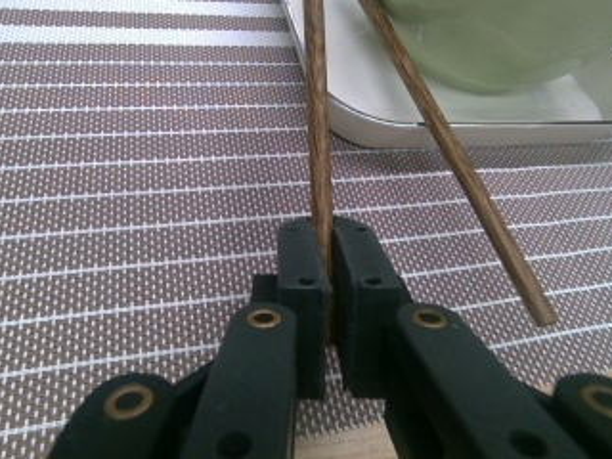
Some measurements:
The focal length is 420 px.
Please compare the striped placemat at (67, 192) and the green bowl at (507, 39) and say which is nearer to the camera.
the striped placemat
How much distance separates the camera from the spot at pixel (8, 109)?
13.4cm
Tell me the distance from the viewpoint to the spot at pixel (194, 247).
12.2cm
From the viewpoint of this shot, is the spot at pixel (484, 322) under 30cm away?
yes
